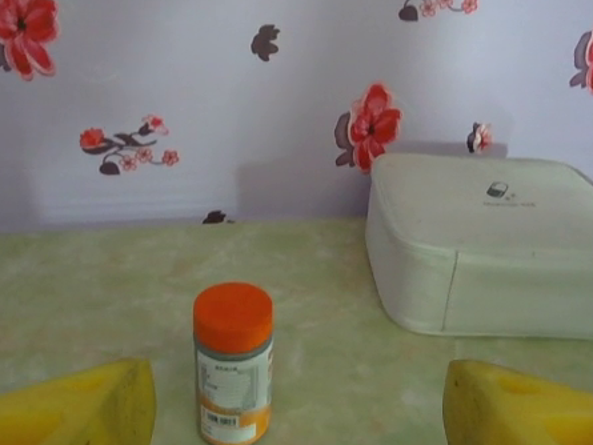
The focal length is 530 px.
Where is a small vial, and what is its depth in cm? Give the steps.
Pixel: (232, 313)
Opposite edges: (196, 365), (271, 365)
Apparent size = 271 - 196 = 75 px
True size ≈ 4.8 cm
Depth = focal length × true size / apparent size = 530 × 4.8 / 75 = 33.9 cm
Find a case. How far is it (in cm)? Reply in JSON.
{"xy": [487, 244], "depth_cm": 45.7}
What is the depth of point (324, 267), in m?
0.579
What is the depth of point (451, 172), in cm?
59.4
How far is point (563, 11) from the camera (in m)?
0.657
